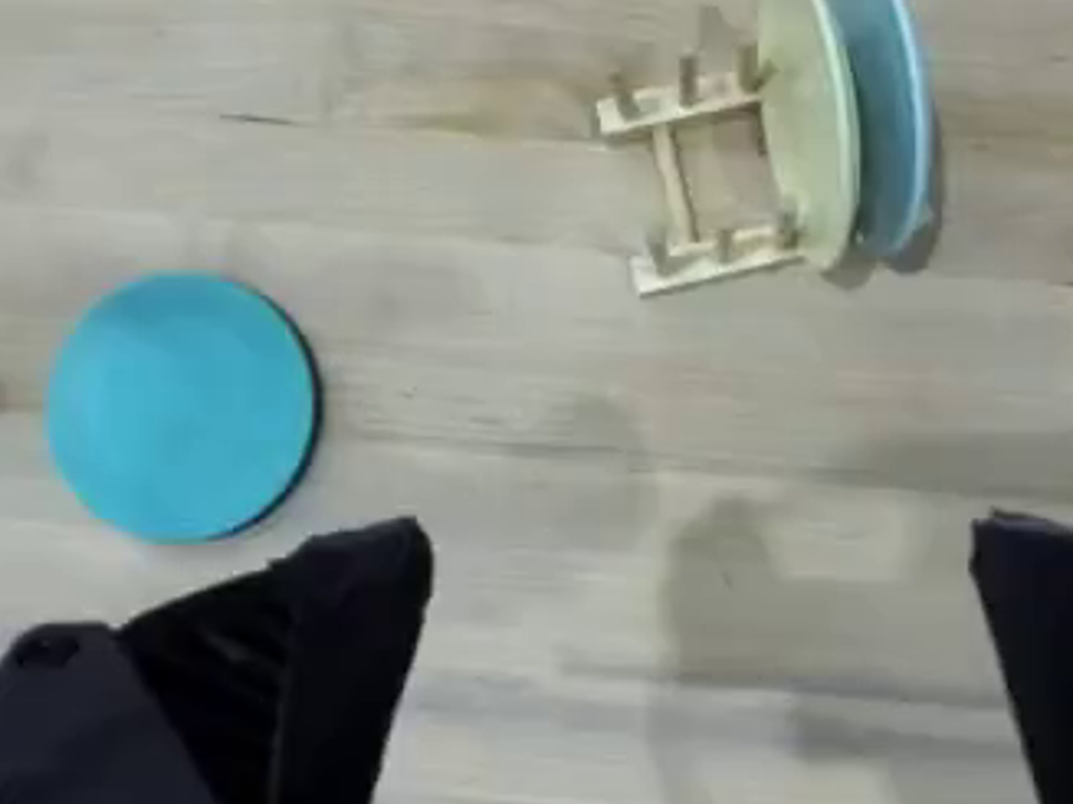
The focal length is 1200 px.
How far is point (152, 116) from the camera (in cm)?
52.3
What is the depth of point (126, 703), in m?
0.132
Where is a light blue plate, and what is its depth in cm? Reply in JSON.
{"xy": [178, 398], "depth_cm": 51.3}
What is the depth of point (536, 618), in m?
0.507
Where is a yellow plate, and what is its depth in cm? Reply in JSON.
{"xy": [805, 96], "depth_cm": 44.1}
